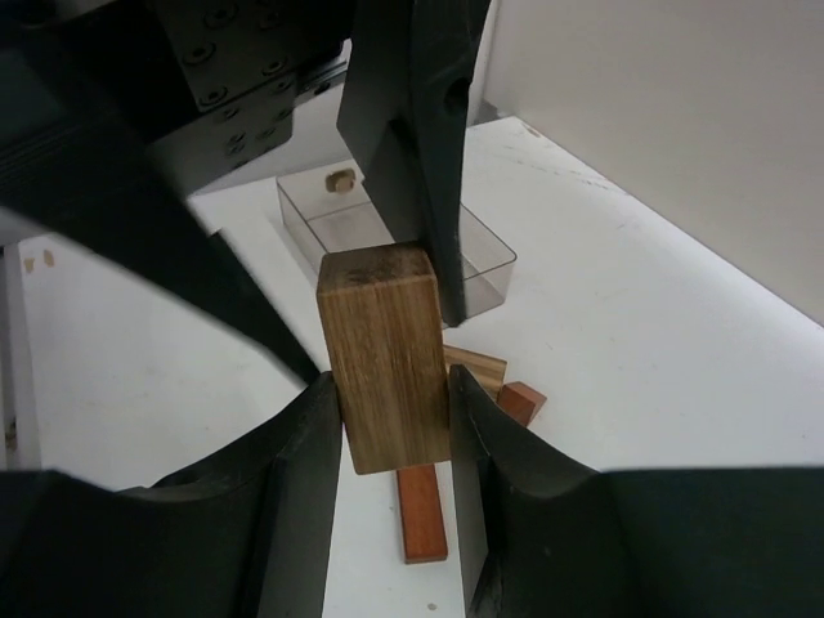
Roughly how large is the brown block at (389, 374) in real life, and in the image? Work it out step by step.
True size ≈ 6.4 cm
Endpoints: (370, 249), (403, 466)
Size in pixels = √((403 - 370)² + (466 - 249)²) = 219 px
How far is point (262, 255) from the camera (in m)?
0.557
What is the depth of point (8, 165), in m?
0.068
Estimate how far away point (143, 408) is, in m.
0.419
